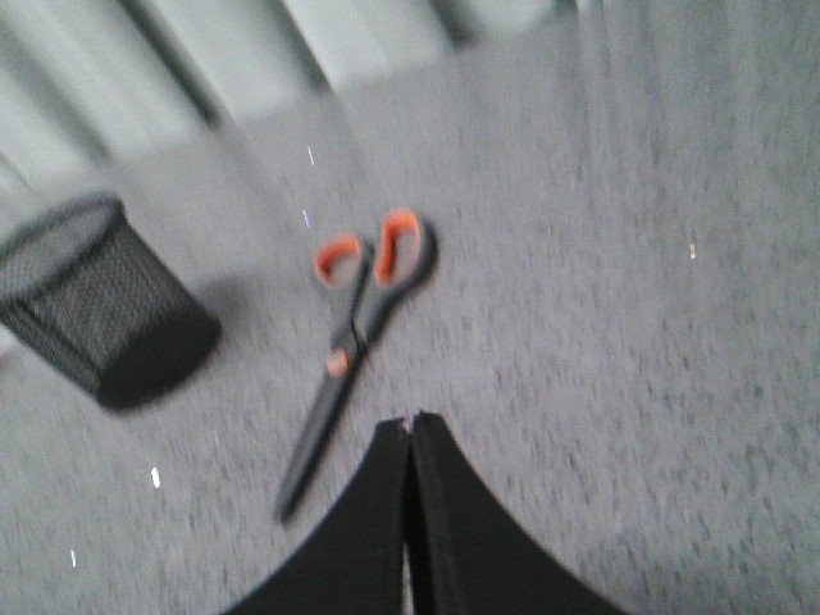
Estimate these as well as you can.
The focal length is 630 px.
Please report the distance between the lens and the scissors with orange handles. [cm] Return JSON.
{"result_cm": 34.6}
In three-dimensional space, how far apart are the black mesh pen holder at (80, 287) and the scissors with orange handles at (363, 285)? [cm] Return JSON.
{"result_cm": 13.8}
